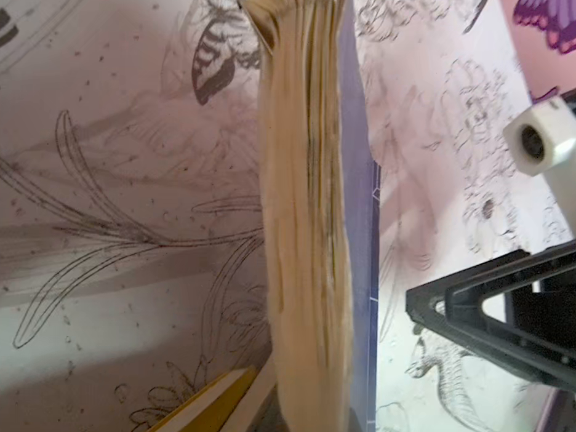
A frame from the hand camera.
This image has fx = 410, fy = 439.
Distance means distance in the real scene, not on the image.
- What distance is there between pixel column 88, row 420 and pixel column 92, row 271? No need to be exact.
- 0.05 m
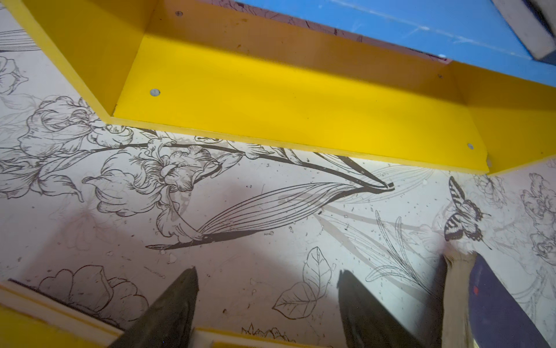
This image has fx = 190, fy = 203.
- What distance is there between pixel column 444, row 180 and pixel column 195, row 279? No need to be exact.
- 0.33 m
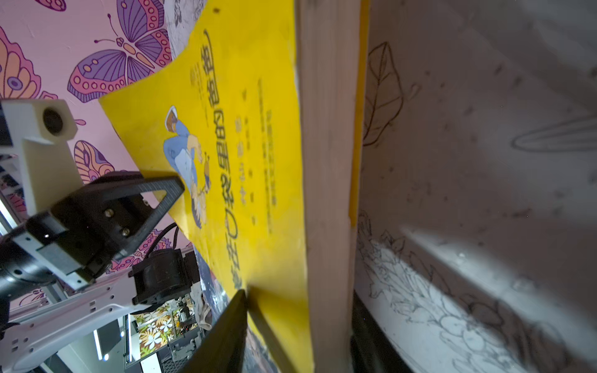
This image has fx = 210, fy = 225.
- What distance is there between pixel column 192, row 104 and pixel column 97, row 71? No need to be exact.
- 0.56 m
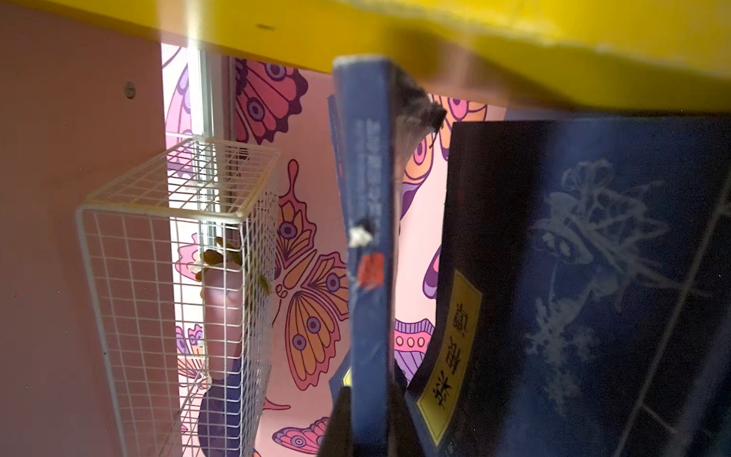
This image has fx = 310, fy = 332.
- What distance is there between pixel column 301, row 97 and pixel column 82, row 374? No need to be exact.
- 0.26 m
